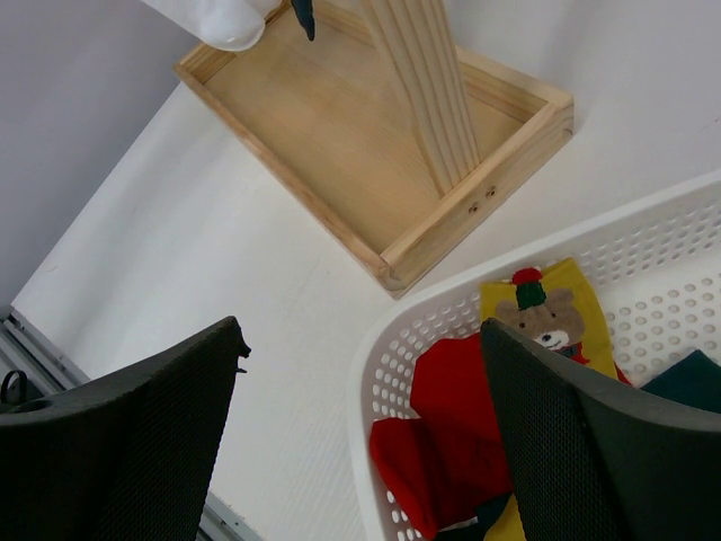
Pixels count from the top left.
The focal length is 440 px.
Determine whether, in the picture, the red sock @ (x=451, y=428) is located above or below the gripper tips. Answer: below
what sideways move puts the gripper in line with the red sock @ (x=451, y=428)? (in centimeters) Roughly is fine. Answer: 6 cm right
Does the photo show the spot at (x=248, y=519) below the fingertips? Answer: yes
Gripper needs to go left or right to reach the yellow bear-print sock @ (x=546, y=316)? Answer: right
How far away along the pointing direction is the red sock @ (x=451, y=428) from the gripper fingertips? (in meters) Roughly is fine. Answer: 0.03 m
